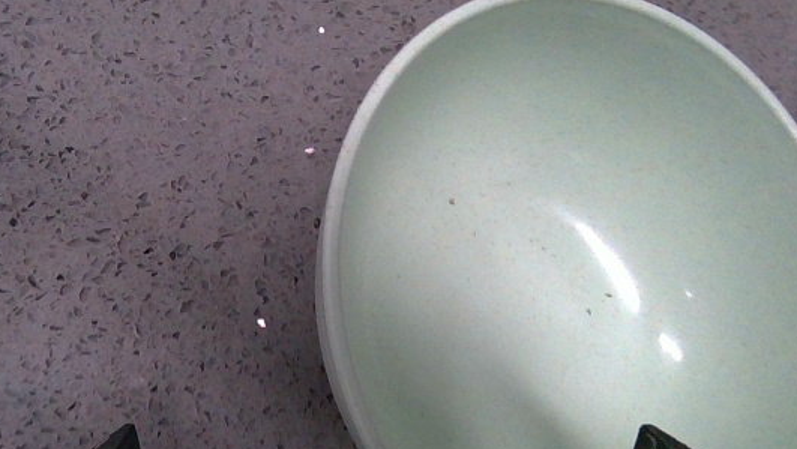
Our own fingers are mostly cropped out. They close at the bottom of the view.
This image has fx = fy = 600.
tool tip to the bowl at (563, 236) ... 104 millimetres
